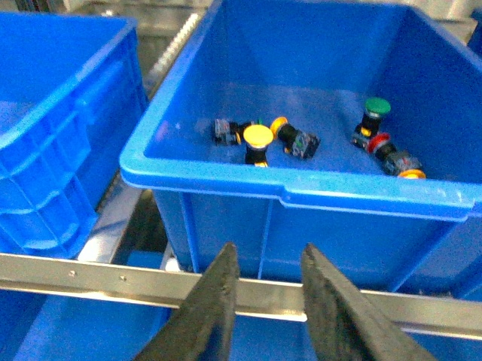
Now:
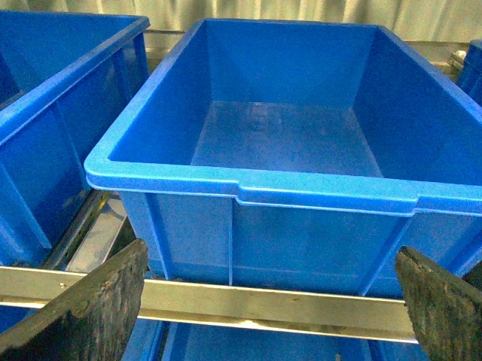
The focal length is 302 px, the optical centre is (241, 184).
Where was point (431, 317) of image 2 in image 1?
on the gripper
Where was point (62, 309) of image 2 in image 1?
on the gripper
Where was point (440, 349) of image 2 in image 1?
on the gripper
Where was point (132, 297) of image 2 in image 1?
on the gripper
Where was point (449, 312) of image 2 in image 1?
on the gripper
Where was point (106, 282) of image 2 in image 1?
on the gripper
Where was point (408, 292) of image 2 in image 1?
on the gripper
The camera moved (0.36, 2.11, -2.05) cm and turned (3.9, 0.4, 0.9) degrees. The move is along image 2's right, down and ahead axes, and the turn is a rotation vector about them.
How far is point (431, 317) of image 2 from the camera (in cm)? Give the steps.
Match in image 1: it moves with the camera, so can't triangulate
Estimated depth ≈ 8.2 cm
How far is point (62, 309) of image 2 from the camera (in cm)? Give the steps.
Match in image 1: it moves with the camera, so can't triangulate
Estimated depth ≈ 6.7 cm
